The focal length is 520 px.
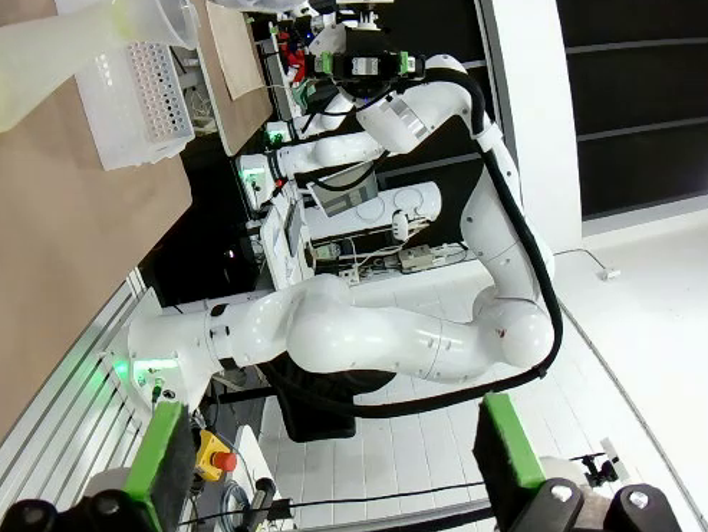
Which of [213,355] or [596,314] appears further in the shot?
[596,314]

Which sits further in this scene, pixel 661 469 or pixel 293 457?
pixel 293 457

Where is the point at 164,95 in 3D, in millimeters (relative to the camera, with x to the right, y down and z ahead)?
(-306, -277, 775)

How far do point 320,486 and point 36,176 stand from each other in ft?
8.896

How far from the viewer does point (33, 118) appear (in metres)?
0.478

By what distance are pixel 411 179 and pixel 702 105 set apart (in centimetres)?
318.4

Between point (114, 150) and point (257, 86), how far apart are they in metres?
1.962

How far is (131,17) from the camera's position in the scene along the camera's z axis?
364 mm

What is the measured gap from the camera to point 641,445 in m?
2.436

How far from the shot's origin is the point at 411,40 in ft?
14.401

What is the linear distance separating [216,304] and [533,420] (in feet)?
8.272

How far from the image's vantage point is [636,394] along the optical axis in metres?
2.768

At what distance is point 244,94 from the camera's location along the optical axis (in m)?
2.141

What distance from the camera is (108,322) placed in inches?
31.28

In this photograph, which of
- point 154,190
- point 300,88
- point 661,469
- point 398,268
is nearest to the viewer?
point 154,190

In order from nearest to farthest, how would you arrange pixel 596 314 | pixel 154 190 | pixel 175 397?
pixel 154 190
pixel 175 397
pixel 596 314

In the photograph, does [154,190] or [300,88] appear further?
[300,88]

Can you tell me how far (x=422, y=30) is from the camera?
14.249 feet

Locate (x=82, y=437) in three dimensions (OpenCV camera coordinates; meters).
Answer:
(-0.388, 0.247, 0.649)

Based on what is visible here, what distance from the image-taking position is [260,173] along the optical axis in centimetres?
191.1

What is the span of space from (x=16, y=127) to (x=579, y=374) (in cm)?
330.5

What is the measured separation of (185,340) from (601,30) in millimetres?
4700

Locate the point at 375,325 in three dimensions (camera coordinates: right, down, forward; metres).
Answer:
(0.033, 0.091, 0.787)
